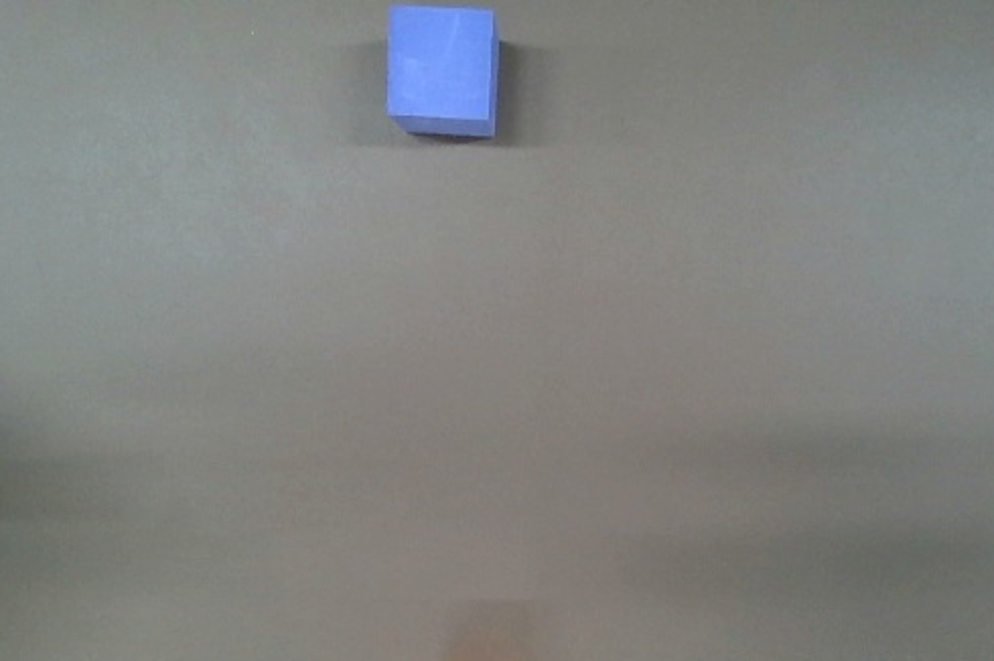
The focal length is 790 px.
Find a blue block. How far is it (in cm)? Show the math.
Position in the image: (443, 74)
Opposite edges: (389, 68), (498, 73)
Span in pixels = √((498 - 389)² + (73 - 68)²) = 109 px
Actual span ≈ 6.3 cm
Distance from the camera = focal length × actual span / span in pixels = 790 × 6.3 / 109 = 45.7 cm
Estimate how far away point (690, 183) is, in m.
0.512
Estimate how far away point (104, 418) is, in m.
0.556
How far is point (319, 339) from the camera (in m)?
0.540
